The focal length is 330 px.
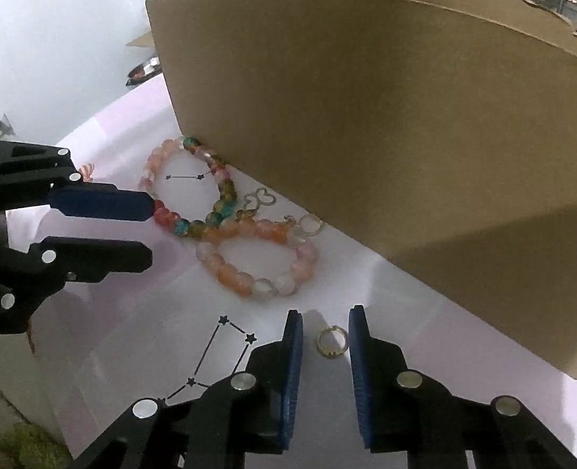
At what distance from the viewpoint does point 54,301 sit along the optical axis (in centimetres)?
15.7

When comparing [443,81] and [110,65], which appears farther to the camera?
[110,65]

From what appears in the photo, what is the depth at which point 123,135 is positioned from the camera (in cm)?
26.8

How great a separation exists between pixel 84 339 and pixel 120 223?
78 mm

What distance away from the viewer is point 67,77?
3.689ft

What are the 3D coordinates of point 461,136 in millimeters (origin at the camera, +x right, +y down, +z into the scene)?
(47, -28, 78)

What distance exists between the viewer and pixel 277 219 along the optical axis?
172 millimetres

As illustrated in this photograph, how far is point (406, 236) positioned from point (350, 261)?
0.108ft

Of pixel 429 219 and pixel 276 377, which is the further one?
pixel 429 219

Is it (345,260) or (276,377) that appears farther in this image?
(345,260)

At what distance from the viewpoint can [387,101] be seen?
0.090m

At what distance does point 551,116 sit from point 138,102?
1.202 ft

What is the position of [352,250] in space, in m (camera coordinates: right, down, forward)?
(0.030, 0.008, 0.152)

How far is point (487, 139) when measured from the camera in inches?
2.83

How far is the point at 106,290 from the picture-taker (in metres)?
0.157

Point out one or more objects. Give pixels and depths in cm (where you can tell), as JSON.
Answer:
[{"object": "cardboard box", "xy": [459, 166], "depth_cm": 8.5}, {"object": "small ring", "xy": [331, 342]}]

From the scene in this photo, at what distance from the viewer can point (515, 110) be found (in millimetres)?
60
